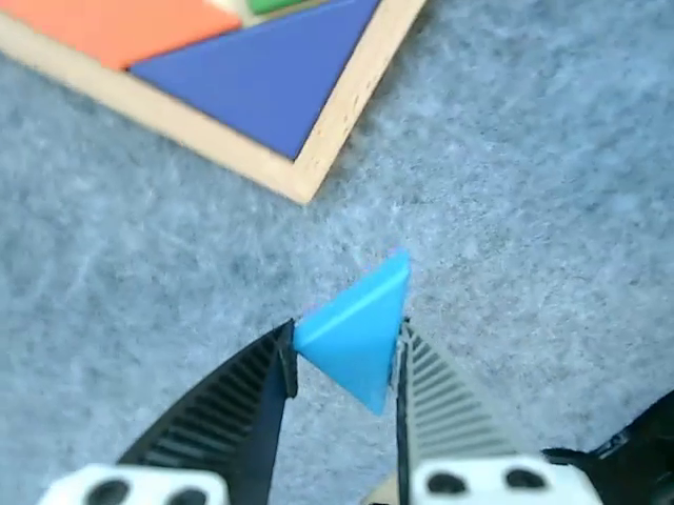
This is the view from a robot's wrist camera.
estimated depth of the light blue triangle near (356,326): 11.6 centimeters.
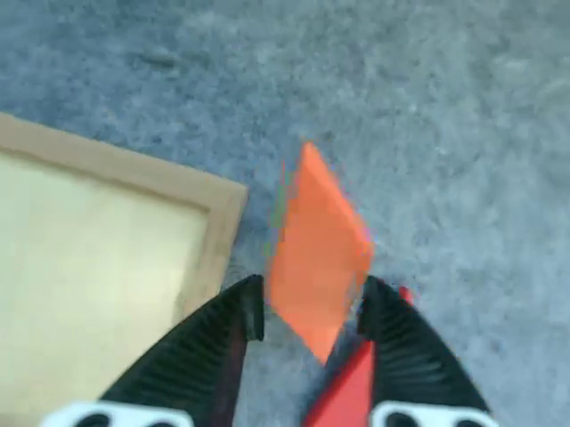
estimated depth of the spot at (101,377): 14.8 centimeters.
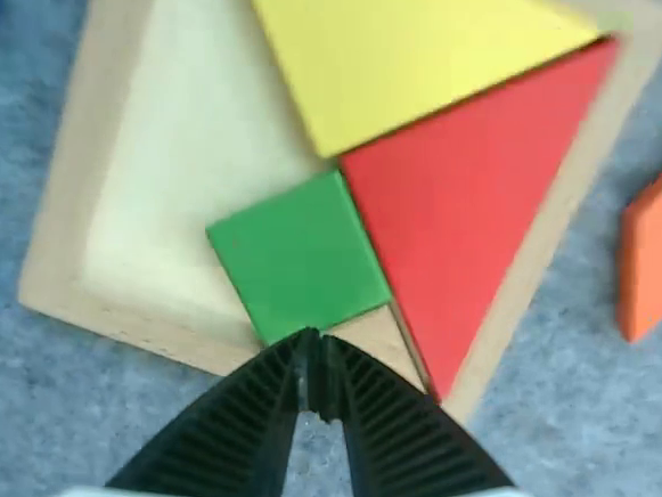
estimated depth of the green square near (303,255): 12.7 centimeters.
